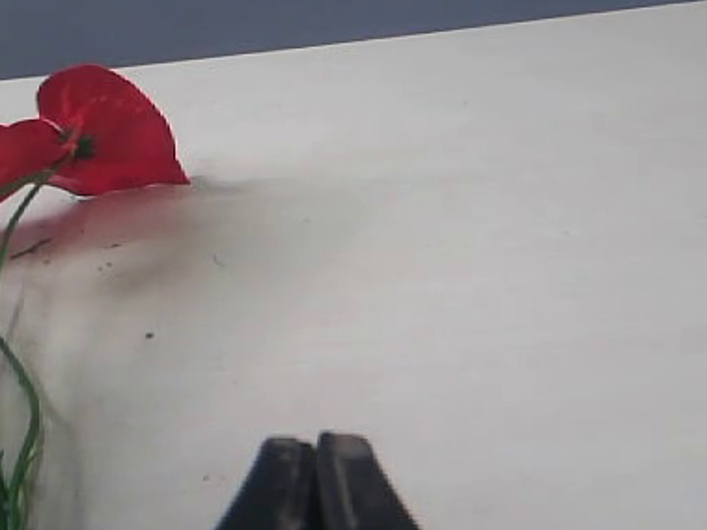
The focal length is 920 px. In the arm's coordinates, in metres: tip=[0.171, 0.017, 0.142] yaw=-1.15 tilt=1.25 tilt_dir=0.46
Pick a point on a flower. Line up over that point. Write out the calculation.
Flower: pixel (34, 155)
Going straight down, the gripper lands: below the picture
Gap right in the picture ≈ -0.152 m
Gap up in the picture ≈ 0.310 m
Picture right, in the arm's axes = (cos(yaw), sin(yaw)) = (cos(-1.15), sin(-1.15)) = (0.408, -0.913)
Picture up, in the arm's axes = (-sin(yaw), cos(yaw)) = (0.913, 0.408)
Move = gap right * picture right + gap up * picture up = -0.152 * (0.408, -0.913) + 0.310 * (0.913, 0.408) = (0.221, 0.265) m
New position = tip + move = (0.171, 0.017) + (0.221, 0.265) = (0.392, 0.282) m
Distance to move = sqrt(0.221^2 + 0.265^2) = 0.345 m
Lined up before moving (within 0.02 m)? 0.345 >= 0.02, so no
